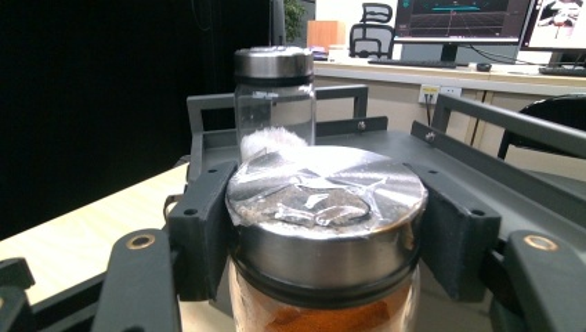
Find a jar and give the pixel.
(325,228)

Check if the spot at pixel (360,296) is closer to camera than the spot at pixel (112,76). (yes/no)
yes

